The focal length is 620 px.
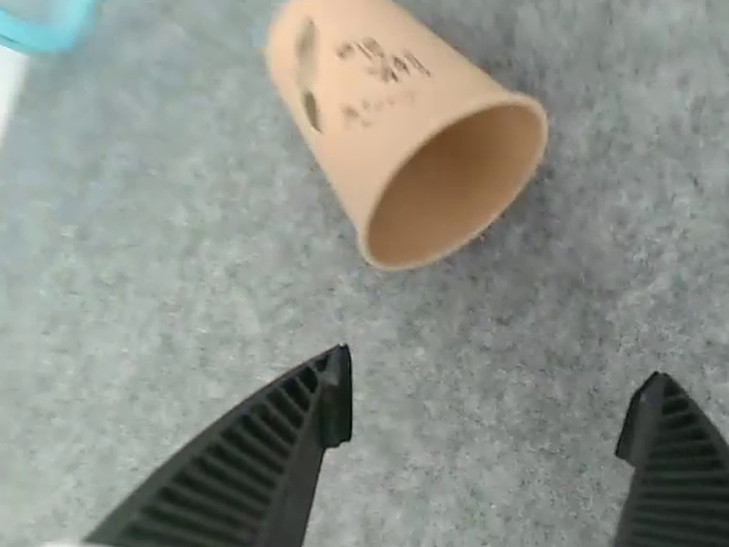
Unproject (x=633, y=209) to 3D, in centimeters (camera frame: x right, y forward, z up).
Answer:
(9.6, 21.8, 2.3)

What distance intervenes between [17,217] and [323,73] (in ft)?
0.75

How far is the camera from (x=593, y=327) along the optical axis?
21.9 centimetres

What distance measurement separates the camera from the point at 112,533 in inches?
3.33

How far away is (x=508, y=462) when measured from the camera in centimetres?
22.7

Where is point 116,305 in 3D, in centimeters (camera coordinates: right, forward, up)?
(-12.2, 31.3, -1.6)

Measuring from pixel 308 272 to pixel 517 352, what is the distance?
0.314ft

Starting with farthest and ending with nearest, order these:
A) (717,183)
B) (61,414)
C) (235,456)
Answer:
(61,414) → (717,183) → (235,456)

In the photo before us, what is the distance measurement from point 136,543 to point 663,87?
0.22 m

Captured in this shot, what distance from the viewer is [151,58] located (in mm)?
319

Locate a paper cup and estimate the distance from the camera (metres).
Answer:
(409,116), 0.179 metres

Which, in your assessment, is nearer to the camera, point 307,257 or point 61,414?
point 307,257

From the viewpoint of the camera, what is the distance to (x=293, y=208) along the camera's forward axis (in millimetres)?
276

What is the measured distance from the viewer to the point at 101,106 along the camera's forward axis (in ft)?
1.08

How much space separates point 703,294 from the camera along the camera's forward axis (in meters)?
0.21

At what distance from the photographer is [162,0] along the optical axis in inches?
12.56

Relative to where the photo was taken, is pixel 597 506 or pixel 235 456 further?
pixel 597 506

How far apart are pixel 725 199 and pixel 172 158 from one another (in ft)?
0.79
